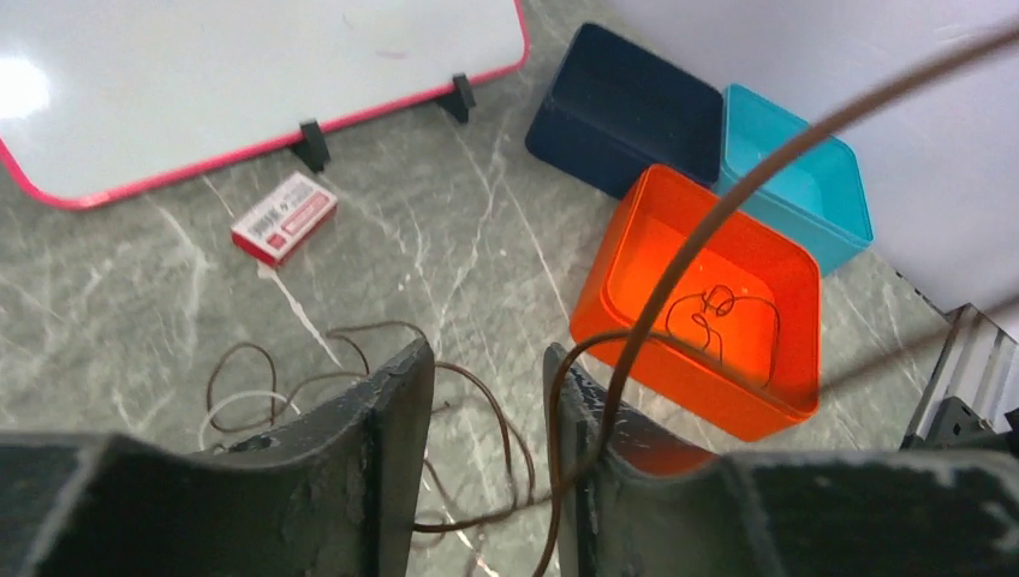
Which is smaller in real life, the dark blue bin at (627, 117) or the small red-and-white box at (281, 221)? The small red-and-white box
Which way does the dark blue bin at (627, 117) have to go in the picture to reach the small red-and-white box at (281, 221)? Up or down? Down
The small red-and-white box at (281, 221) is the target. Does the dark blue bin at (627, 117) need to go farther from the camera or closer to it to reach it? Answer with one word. Closer
